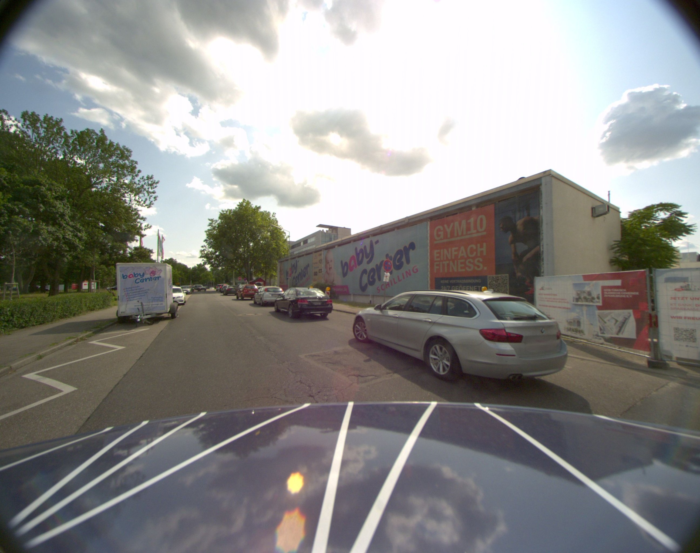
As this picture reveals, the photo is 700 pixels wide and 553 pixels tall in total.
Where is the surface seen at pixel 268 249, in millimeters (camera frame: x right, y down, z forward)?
(-19331, -7038, 57520)

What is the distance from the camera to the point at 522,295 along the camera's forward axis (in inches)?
535

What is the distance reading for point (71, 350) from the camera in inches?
267

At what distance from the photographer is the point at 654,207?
17.6m

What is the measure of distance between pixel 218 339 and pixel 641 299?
10.6 metres

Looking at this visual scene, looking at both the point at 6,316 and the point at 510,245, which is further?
the point at 510,245

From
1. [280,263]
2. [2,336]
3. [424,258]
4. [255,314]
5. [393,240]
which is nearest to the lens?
[2,336]

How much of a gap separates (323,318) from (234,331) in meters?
4.37

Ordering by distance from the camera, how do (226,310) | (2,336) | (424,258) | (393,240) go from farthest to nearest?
(393,240), (424,258), (226,310), (2,336)

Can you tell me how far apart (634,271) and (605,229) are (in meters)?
3.69

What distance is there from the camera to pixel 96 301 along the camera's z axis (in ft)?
46.6

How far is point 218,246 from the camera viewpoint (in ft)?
171

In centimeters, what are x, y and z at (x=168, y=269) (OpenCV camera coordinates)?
(-866, -45, 1161)

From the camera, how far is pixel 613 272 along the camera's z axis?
17.1 metres

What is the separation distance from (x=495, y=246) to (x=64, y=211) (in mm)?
33308

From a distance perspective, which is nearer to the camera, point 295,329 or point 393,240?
point 295,329

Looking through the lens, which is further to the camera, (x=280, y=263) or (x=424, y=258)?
(x=280, y=263)

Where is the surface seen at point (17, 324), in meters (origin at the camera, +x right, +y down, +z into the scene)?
(-11.21, 1.52, 8.24)

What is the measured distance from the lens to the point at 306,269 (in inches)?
1618

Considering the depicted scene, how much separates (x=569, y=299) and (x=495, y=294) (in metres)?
7.96

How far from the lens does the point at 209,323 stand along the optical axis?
10.7 metres

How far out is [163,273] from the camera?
408 inches

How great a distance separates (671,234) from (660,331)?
19655mm
